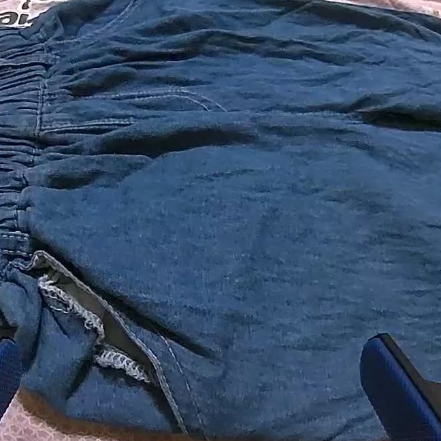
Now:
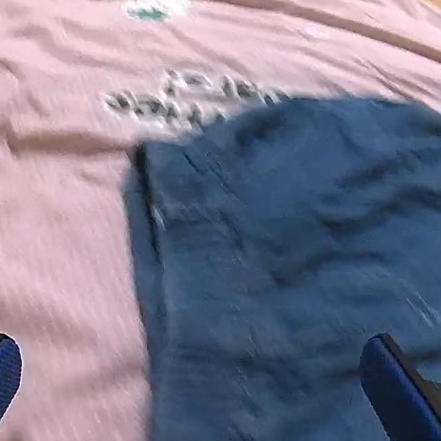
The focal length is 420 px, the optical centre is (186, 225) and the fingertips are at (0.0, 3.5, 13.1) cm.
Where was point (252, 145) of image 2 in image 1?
[78, 23]
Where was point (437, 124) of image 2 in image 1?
out of view
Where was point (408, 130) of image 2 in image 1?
[232, 3]
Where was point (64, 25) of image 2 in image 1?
out of view
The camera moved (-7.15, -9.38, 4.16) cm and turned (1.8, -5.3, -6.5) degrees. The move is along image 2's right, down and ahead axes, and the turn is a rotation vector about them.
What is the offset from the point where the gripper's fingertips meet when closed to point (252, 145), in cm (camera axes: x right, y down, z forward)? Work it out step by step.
In image 1: (78, 23)
Lens distortion: too large to triangulate
Depth by eye ≈ 22.8 cm
Right of the camera = (x − centre x) × depth ÷ focal length = (252 − 186) × 22.8 ÷ 420 = 3.6 cm
Down from the camera = (y − centre y) × depth ÷ focal length = (145 − 225) × 22.8 ÷ 420 = -4.3 cm
From the fingertips = (right, down, depth) − fingertips = (3.6, -4.3, 22.8) − (0.0, 3.5, 13.1) = (3.6, -7.8, 9.7) cm
Between the fingers? no
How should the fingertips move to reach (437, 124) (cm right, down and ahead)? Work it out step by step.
In image 1: out of view, so can't triangulate
Depth by eye ≈ 25.9 cm
Right of the camera ≈ 18.2 cm
Down from the camera ≈ -7.4 cm
From the fingertips = (right, down, depth) − fingertips = (18.2, -7.4, 25.9) − (0.0, 3.5, 13.1) = (18.2, -10.9, 12.8) cm
Between the fingers? no
